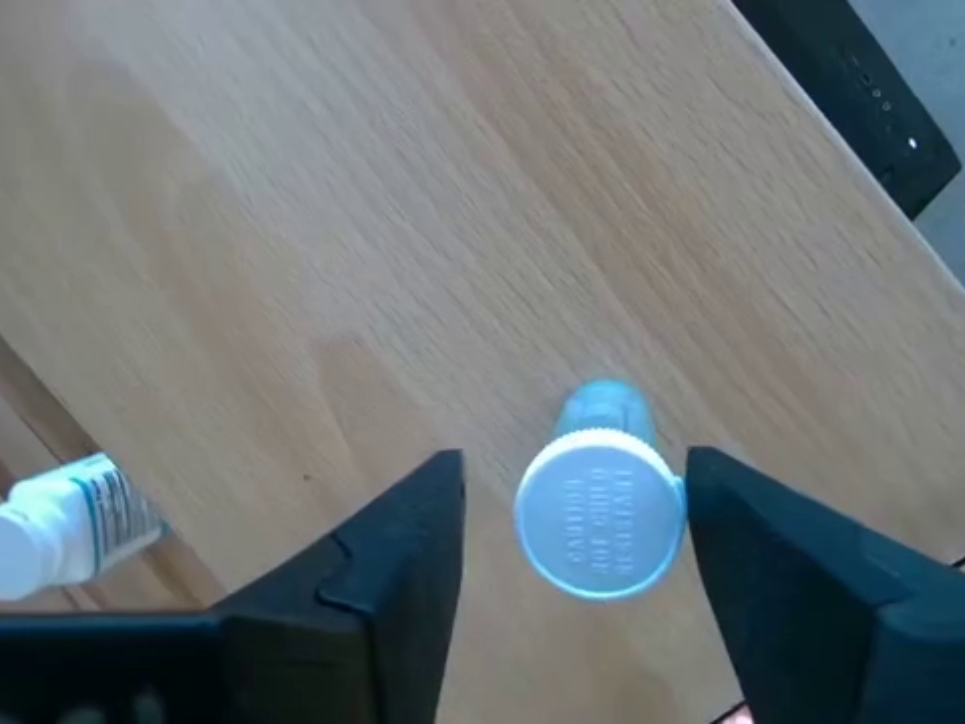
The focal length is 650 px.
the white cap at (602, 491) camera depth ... 0.10m
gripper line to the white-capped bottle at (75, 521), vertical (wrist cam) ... 0.11m down
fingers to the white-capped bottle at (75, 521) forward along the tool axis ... 0.15m
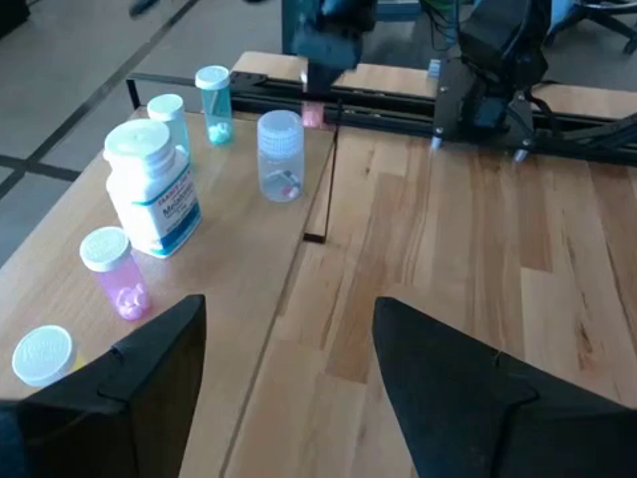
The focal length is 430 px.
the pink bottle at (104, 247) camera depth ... 0.23m
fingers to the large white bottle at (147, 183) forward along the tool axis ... 0.15m
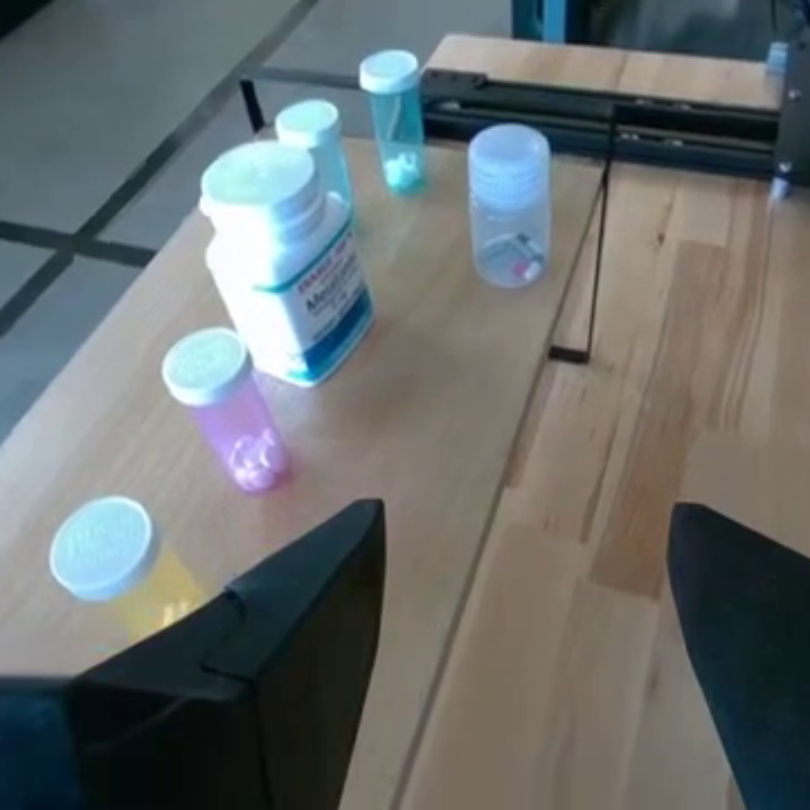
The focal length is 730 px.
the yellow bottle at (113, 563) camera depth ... 0.18m
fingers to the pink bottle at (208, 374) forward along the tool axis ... 0.11m
